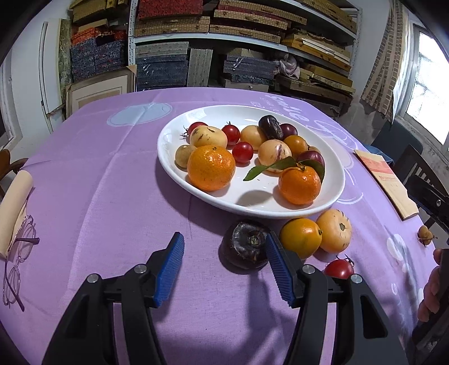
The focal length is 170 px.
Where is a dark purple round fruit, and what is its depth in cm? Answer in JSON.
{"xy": [289, 129], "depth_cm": 24.2}
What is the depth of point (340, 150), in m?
0.33
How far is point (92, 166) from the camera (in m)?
0.20
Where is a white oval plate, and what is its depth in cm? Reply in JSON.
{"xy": [256, 198], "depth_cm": 18.1}
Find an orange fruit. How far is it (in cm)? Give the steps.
Position in the image: (211, 165)
Edge pixels: (187, 168), (235, 168)
Apparent size = 235 - 187 = 48 px
Physical size ≈ 4.6 cm
Distance = focal length × physical size / apparent size = 170 × 4.6 / 48 = 16.3 cm
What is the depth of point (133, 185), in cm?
18.6
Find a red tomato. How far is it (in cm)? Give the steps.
Position in the image: (242, 151)
Edge pixels: (238, 142), (248, 162)
Apparent size = √((248 - 238)² + (162 - 142)²) = 22 px
Physical size ≈ 2.7 cm
Distance = focal length × physical size / apparent size = 170 × 2.7 / 22 = 20.9 cm
